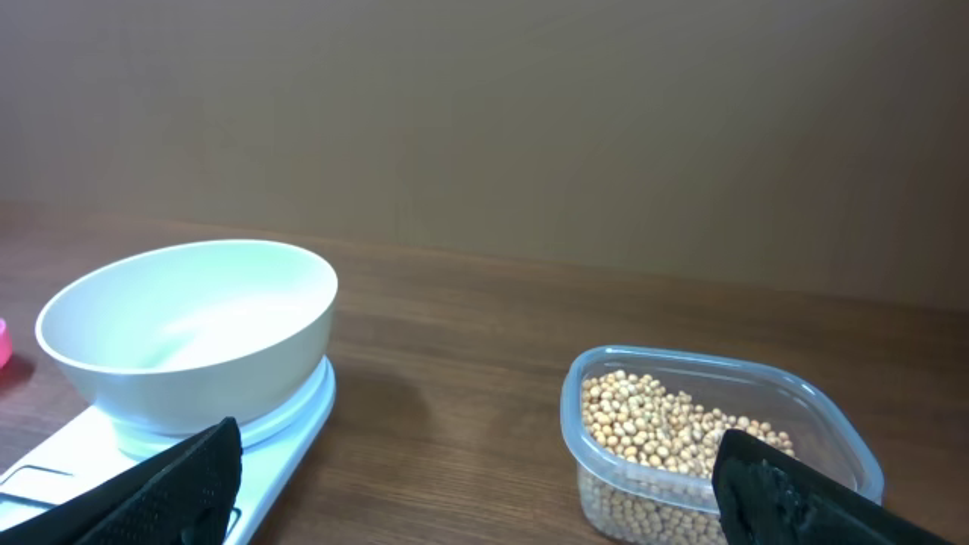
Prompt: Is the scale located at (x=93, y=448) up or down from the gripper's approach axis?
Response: down

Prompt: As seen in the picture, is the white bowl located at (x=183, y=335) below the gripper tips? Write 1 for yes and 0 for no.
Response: 0

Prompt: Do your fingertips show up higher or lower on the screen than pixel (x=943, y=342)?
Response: lower

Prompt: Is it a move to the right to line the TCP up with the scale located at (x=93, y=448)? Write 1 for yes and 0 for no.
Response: 0

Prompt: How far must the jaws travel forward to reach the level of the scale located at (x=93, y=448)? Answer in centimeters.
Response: 14.9 centimeters

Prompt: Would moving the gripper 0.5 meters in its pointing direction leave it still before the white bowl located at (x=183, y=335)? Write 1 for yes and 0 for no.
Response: 0

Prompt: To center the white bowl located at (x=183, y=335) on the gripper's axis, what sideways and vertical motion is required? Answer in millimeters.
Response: left: 223 millimeters / down: 123 millimeters

